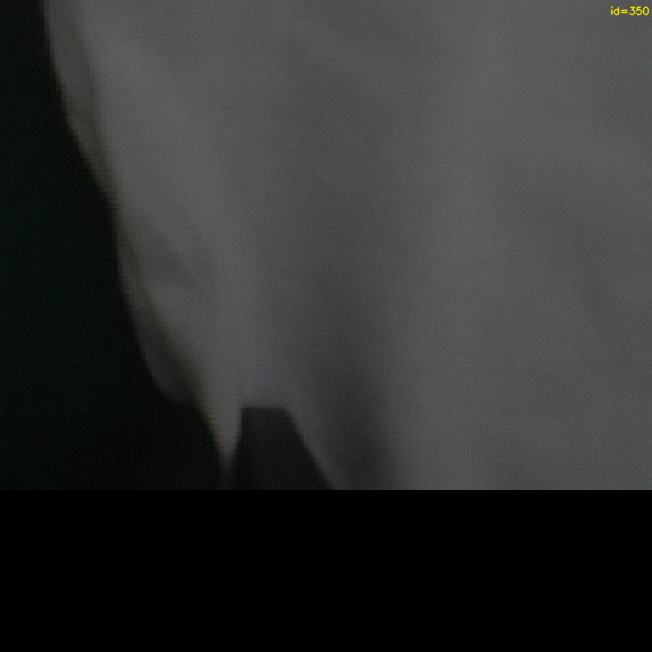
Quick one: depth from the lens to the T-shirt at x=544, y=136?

12.0 cm

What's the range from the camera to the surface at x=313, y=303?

11.6 cm

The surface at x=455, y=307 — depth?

11.8 cm

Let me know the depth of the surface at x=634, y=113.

12.2 cm

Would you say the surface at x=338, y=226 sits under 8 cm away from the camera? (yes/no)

no

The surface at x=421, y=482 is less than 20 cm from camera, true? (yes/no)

yes

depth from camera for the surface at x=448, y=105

11.7 cm

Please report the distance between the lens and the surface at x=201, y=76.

11.1 cm

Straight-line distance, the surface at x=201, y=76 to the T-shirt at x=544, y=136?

4.0 cm

